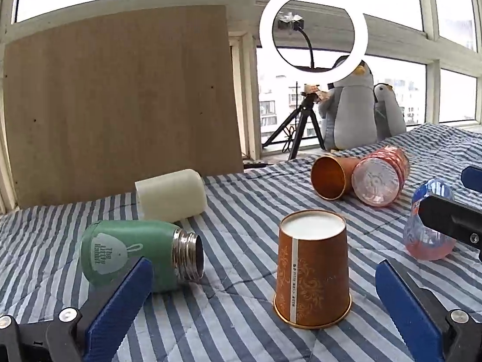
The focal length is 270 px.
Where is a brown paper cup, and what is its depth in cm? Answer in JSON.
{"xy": [313, 298], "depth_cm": 19.4}
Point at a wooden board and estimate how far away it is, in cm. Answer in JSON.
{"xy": [111, 101], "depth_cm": 47.7}
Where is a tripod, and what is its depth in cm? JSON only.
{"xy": [303, 111], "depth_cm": 65.5}
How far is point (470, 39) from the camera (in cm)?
110.9
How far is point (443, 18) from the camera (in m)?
0.95
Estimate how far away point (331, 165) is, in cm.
44.8
